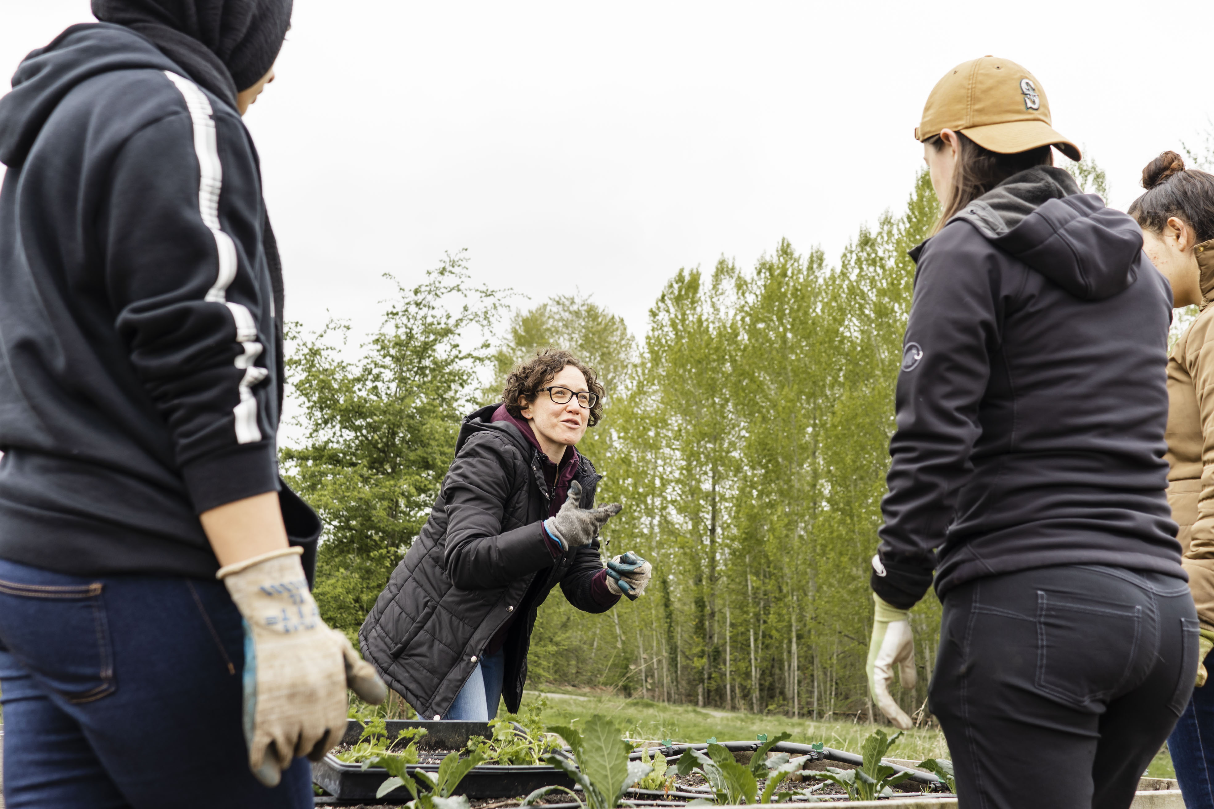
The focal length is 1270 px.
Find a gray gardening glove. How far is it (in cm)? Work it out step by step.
Location: (578, 520)
Edges: (550, 535), (618, 503)
Span in the image = √((618 - 550)² + (535 - 503)²) = 75 px
Real span ≈ 16.1 cm
Distance from the camera = focal length × real span / span in the image = 1270 × 16.1 / 75 = 272.6 cm
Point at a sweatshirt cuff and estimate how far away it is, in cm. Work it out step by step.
Location: (231, 476)
Edges: (186, 489), (277, 460)
Span in the image = √((277 - 186)² + (489 - 460)²) = 96 px
Real span ≈ 10.6 cm
Distance from the camera = focal length × real span / span in the image = 1270 × 10.6 / 96 = 140.2 cm
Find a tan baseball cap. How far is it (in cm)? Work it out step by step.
Location: (993, 108)
Edges: (931, 92), (1078, 147)
Span in the image = √((1078 - 931)² + (147 - 92)²) = 157 px
Real span ≈ 23.6 cm
Distance from the camera = focal length × real span / span in the image = 1270 × 23.6 / 157 = 190.9 cm
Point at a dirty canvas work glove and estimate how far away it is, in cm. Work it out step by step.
Location: (291, 666)
Edges: (270, 552), (313, 761)
Span in the image = √((313 - 270)² + (761 - 552)²) = 213 px
Real span ≈ 23.5 cm
Distance from the camera = focal length × real span / span in the image = 1270 × 23.5 / 213 = 140.1 cm
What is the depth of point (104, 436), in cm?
141.9
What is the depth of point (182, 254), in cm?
141.0
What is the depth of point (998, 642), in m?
1.689
